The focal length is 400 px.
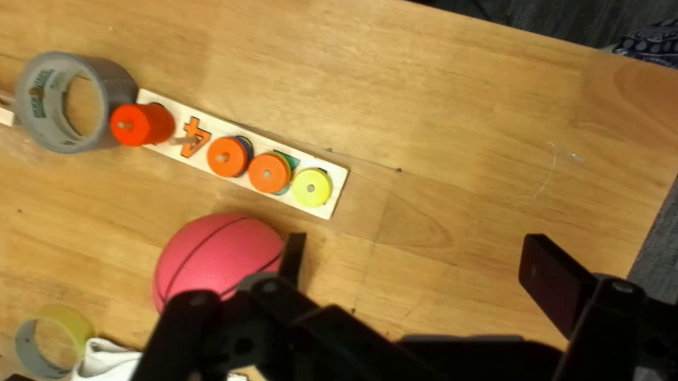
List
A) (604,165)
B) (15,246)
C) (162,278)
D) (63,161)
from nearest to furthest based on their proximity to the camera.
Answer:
(162,278), (604,165), (63,161), (15,246)

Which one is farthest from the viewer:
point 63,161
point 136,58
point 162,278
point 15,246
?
point 15,246

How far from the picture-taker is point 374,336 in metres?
0.09

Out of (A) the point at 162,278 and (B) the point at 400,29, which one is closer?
(A) the point at 162,278

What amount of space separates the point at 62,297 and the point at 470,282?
17.76 inches

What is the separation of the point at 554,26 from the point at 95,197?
1233 millimetres

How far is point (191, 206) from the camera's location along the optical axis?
1.364 feet

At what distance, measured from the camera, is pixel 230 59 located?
0.38m

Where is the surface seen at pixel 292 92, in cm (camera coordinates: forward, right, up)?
(37.5, -4.3, 9.2)

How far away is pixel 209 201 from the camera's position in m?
0.41

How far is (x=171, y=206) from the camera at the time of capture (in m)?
0.42

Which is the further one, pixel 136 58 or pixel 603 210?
pixel 136 58

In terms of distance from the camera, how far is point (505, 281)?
15.07 inches

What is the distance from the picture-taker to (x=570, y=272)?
0.13m

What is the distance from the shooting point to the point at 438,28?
0.34 meters

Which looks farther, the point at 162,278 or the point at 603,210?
the point at 603,210

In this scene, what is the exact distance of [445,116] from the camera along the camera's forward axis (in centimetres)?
35.9

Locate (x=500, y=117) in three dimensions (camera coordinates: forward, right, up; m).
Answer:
(0.353, 0.141, 0.064)

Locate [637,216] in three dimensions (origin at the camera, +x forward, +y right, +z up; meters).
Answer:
(0.354, 0.263, -0.023)

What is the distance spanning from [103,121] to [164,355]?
33.6 centimetres

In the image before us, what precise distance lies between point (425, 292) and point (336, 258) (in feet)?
0.31

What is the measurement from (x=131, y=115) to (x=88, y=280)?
0.22 metres

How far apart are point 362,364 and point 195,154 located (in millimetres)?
351
